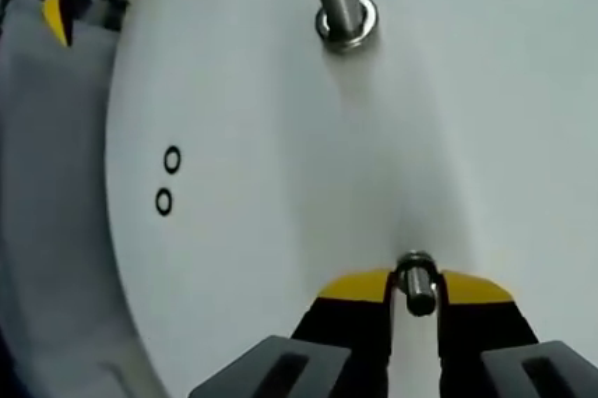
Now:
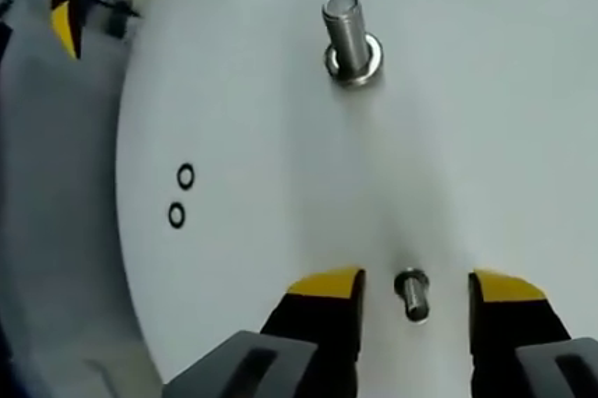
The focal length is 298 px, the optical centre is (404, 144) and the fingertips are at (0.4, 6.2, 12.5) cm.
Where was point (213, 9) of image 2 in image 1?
out of view
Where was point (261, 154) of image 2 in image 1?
[251, 130]
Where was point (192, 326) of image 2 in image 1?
[187, 322]
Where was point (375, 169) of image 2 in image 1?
[373, 140]
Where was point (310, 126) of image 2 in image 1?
[301, 96]
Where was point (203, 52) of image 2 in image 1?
[193, 31]
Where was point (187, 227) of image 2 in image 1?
[175, 214]
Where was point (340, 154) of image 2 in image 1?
[334, 124]
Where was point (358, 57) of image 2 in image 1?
[350, 17]
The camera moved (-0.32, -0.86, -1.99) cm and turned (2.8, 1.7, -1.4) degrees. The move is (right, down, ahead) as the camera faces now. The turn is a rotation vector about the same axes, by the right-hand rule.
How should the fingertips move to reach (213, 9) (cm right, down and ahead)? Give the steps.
Same point in image 1: out of view, so can't triangulate
Estimated depth ~ 20.7 cm
Right of the camera ~ -17.3 cm
Down from the camera ~ -12.3 cm
From the fingertips = (right, down, depth) - fingertips = (-17.3, -12.3, 20.7) - (0.4, 6.2, 12.5) = (-17.7, -18.5, 8.2) cm
Would the fingertips close on that exact spot? no
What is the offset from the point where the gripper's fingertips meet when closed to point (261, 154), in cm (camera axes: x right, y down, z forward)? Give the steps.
Same point in image 1: (251, 130)
Lens distortion: too large to triangulate
Estimated depth ~ 17.6 cm
Right of the camera ~ -9.2 cm
Down from the camera ~ 0.6 cm
From the fingertips = (right, down, depth) - fingertips = (-9.2, 0.6, 17.6) - (0.4, 6.2, 12.5) = (-9.6, -5.6, 5.1) cm
Would the fingertips close on that exact spot? no
